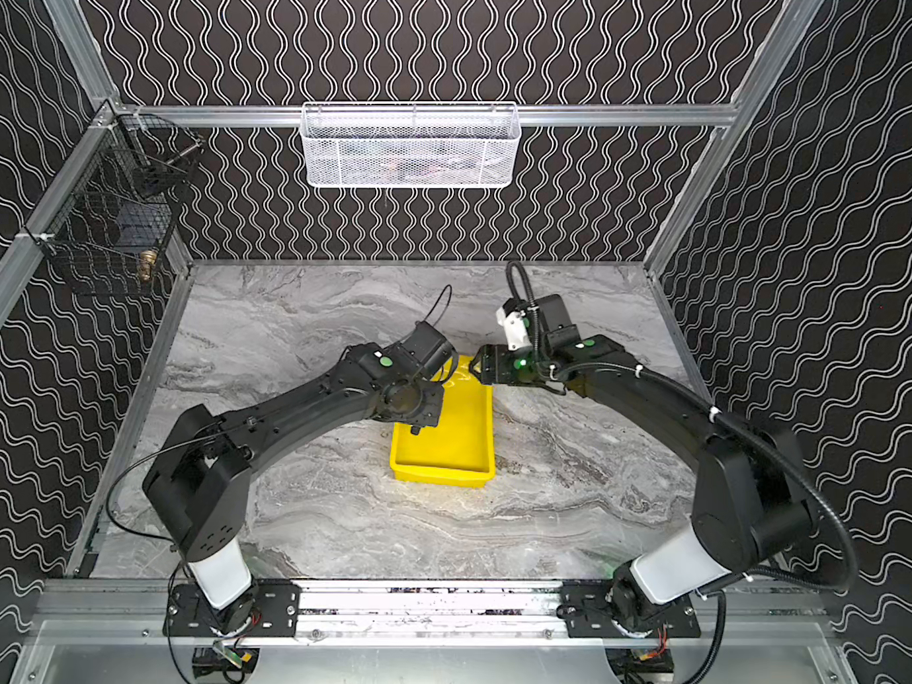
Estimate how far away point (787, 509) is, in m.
0.466
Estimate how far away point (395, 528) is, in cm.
84.3
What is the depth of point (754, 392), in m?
0.917
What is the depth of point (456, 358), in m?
0.686
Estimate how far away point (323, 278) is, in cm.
121.1
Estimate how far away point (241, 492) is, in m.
0.452
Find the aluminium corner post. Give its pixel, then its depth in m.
(729, 140), 0.972 m
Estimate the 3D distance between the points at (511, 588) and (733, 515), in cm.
44.1
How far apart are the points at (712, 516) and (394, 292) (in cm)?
80.4
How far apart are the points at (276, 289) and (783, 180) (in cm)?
102.2
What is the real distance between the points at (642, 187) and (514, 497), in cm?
73.2
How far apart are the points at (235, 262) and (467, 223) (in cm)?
59.7
